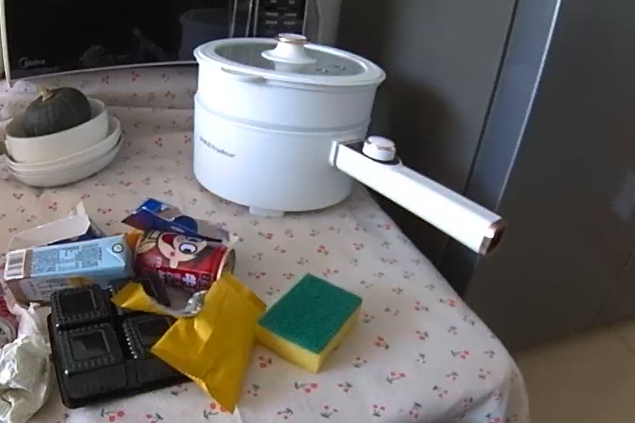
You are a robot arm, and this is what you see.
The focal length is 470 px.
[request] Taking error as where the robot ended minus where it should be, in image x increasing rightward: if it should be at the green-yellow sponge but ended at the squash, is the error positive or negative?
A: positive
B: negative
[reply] B
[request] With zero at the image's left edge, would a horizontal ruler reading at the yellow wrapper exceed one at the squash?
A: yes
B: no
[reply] A
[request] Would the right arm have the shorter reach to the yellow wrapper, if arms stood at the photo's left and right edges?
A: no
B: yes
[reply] A
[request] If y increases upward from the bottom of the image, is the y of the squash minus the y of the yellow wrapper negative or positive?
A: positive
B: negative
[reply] A
